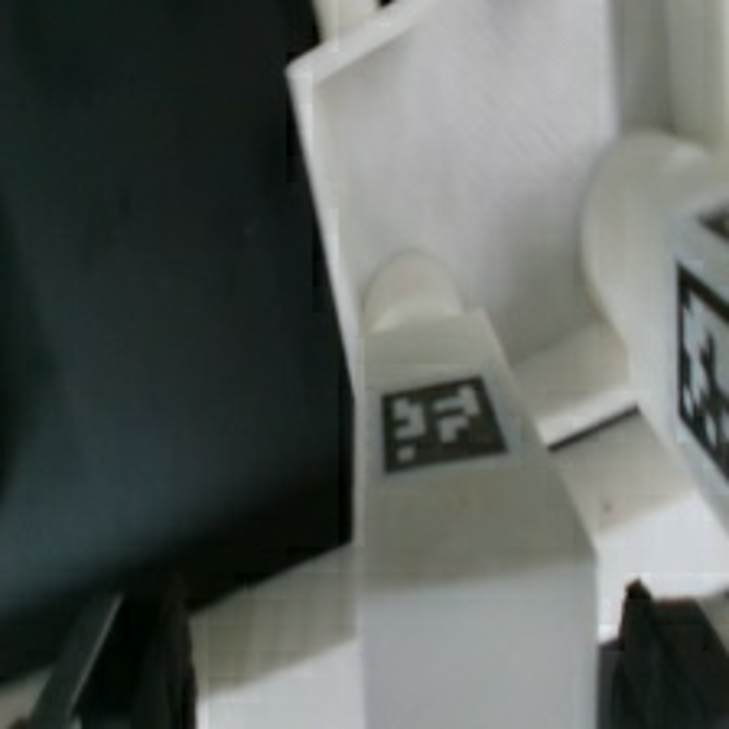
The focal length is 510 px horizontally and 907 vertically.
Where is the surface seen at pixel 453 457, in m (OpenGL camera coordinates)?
(0.014, -0.009, -0.083)

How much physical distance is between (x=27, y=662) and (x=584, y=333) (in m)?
0.198

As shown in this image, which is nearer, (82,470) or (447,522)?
(447,522)

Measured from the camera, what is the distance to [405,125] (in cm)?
14.6

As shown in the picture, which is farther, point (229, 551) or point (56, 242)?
point (229, 551)

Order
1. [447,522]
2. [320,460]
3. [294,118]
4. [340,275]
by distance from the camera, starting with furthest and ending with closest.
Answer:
[320,460], [294,118], [340,275], [447,522]

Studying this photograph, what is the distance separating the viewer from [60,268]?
0.154 meters

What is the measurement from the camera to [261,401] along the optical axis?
0.536ft

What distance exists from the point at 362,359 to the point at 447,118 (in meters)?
0.055

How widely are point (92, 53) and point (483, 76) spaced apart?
0.355 ft

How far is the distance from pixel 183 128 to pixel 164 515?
0.072 meters

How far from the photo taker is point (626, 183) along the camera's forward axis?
13.1cm

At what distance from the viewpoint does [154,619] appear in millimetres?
76

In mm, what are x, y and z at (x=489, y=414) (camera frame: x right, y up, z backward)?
(21, -6, -90)

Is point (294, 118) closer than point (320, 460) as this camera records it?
Yes

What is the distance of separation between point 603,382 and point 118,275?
140 mm

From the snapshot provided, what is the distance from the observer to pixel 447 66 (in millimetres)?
143

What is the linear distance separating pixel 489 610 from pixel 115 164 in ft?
0.432

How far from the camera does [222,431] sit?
165 mm

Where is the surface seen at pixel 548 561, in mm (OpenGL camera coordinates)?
(22, -14, -64)

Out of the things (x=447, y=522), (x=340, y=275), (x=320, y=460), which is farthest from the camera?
(x=320, y=460)

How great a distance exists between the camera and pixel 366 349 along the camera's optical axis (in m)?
0.115

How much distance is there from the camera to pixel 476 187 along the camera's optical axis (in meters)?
0.150
